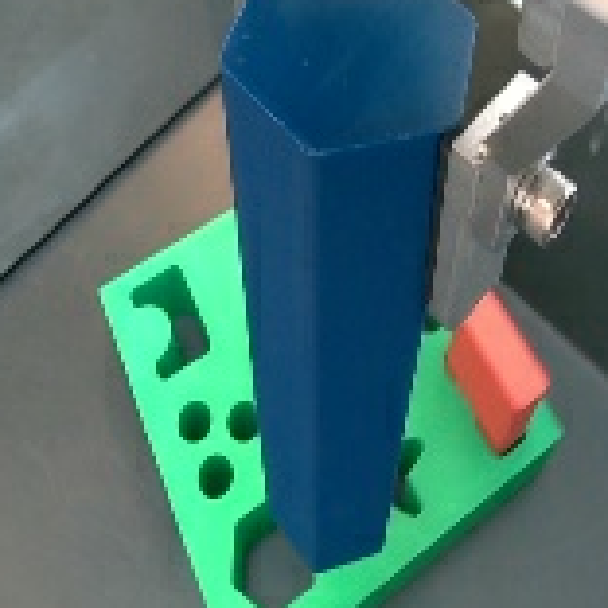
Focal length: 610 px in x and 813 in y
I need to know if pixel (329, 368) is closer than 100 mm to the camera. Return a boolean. False
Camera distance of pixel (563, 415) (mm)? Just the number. 434
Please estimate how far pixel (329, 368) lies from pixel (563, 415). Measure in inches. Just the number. 13.7
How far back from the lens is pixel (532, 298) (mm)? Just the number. 469
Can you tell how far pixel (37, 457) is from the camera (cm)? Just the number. 44.3
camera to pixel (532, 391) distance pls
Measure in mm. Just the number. 334
